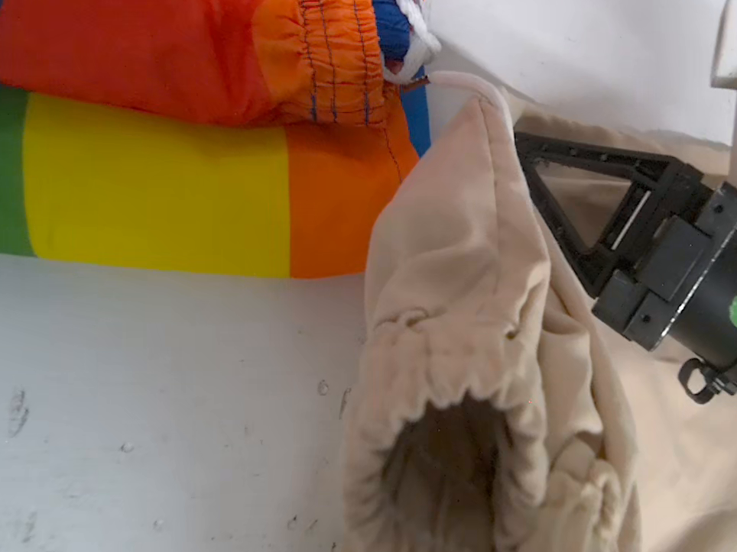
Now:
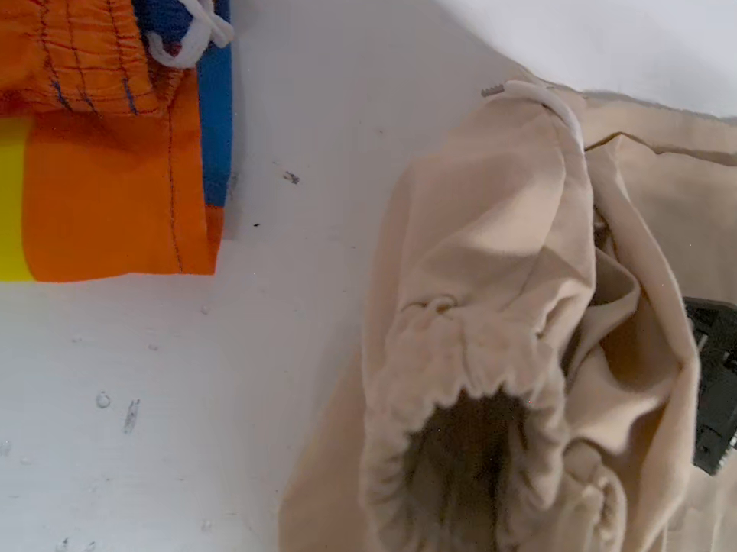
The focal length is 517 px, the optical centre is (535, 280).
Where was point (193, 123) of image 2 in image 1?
[404, 134]
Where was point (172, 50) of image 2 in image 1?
[393, 67]
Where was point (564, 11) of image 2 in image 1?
[681, 30]
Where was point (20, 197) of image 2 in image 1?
[287, 198]
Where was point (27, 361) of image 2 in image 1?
[264, 350]
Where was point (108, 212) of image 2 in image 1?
[353, 213]
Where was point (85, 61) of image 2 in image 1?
[339, 76]
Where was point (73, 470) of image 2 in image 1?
[300, 453]
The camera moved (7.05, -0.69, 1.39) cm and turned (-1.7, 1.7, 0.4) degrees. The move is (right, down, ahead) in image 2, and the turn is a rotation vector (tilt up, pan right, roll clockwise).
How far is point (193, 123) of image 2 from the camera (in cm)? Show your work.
Same point in image 1: (404, 134)
Lens distortion: small, but non-square pixels can throw off triangulation
Estimated depth ≈ 20.1 cm
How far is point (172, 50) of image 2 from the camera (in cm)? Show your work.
Same point in image 1: (393, 67)
Lens distortion: small, but non-square pixels can throw off triangulation
Estimated depth ≈ 19.5 cm
